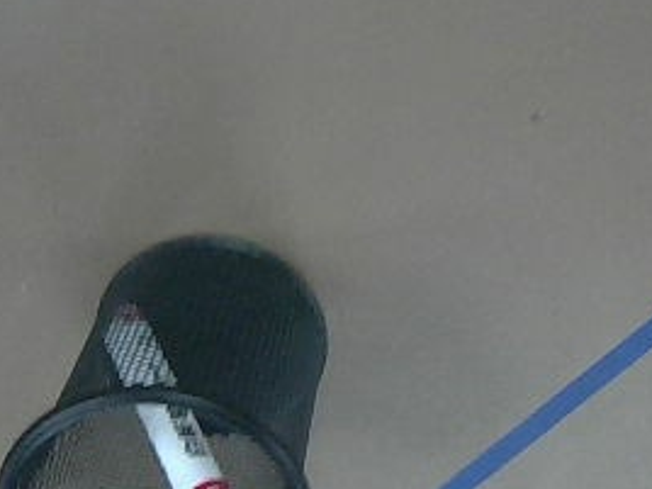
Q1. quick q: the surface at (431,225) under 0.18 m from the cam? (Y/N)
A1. N.

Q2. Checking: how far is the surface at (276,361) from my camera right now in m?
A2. Approx. 0.366 m.

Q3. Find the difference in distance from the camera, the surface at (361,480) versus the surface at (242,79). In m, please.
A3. Approx. 0.076 m.

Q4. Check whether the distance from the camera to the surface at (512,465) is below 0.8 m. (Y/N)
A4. Y.

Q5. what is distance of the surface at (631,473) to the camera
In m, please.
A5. Approx. 0.450 m.

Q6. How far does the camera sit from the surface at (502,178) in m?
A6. Approx. 0.394 m.

